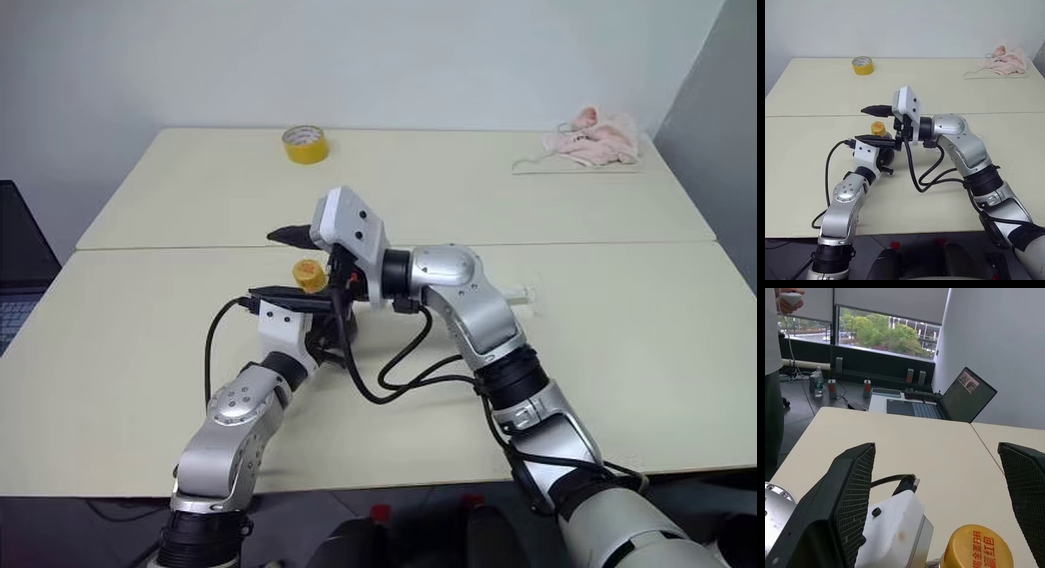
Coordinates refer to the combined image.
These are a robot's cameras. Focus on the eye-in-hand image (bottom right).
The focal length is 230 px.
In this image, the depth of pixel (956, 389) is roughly 1.028m.
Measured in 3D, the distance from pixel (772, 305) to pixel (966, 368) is 0.791m.
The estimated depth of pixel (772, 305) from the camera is 0.794m.
